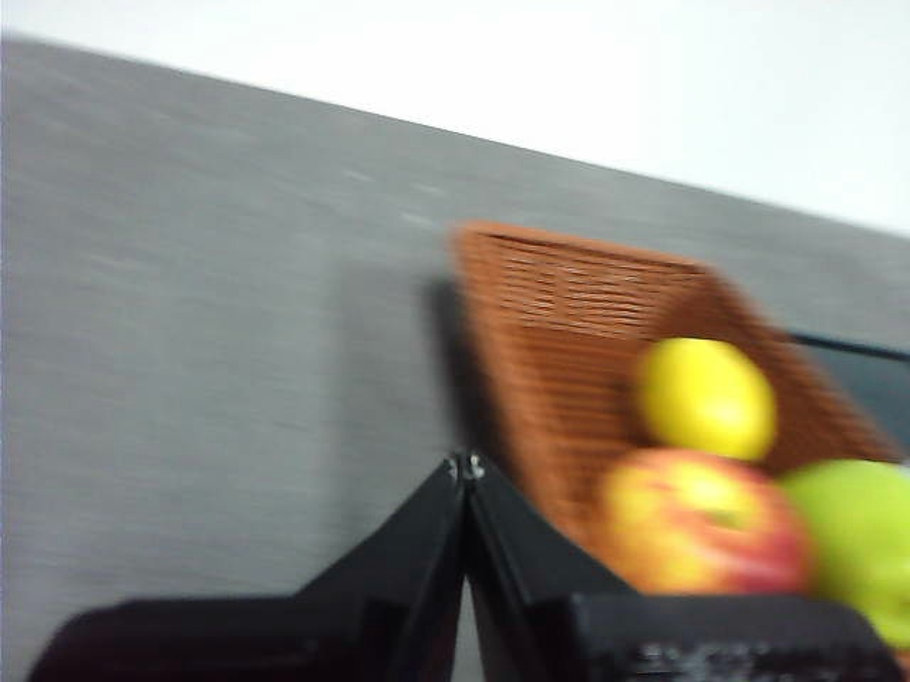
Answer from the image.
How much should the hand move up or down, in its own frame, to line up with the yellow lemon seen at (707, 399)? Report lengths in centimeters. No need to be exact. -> 6 cm down.
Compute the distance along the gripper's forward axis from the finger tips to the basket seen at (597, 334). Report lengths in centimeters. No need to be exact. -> 29 cm.
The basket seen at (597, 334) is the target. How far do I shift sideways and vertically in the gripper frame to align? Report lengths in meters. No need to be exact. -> 0.09 m right, 0.07 m down.
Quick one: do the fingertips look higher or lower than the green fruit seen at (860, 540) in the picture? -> Higher.
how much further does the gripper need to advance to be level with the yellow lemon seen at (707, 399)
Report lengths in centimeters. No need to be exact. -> 16 cm.
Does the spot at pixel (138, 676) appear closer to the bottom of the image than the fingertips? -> Yes.
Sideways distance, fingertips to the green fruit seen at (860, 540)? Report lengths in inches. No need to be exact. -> 5 in right.
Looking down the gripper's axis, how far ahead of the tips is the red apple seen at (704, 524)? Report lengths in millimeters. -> 60 mm.
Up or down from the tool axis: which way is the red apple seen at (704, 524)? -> Down.
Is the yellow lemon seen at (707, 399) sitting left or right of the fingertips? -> Right.
